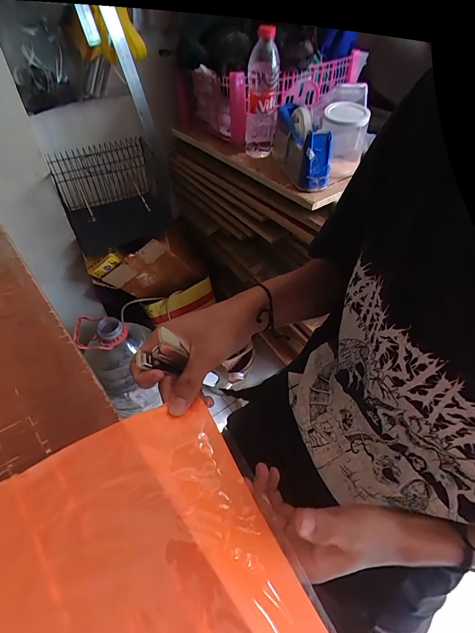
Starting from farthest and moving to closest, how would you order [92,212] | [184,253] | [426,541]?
[184,253], [92,212], [426,541]

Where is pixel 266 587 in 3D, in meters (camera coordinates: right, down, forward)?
(0.019, 0.178, 0.218)

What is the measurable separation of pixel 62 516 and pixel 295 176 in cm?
64.4

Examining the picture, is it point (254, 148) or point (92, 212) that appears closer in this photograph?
point (254, 148)

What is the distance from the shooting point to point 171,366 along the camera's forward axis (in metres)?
0.306

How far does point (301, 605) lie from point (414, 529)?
4.73 inches

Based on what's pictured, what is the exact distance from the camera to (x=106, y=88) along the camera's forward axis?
0.752m

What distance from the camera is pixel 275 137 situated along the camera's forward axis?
0.743 meters

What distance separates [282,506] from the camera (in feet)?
1.044

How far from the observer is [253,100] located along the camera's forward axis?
665 millimetres

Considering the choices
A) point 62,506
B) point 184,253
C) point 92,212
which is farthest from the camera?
point 184,253

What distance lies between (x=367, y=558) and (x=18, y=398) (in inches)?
12.12

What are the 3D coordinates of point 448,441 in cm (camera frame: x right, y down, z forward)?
(16.3, 9.7, 25.6)

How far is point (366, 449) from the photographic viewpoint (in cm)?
36.2

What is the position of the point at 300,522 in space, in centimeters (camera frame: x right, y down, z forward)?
(4.2, 13.8, 22.2)

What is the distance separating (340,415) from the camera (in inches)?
15.36

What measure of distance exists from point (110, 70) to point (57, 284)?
0.533 metres

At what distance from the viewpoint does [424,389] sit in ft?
0.850

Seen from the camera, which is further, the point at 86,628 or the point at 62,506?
the point at 62,506

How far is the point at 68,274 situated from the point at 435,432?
0.904 metres

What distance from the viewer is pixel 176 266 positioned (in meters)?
1.028

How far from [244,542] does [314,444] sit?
0.191m

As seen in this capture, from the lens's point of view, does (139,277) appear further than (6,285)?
Yes
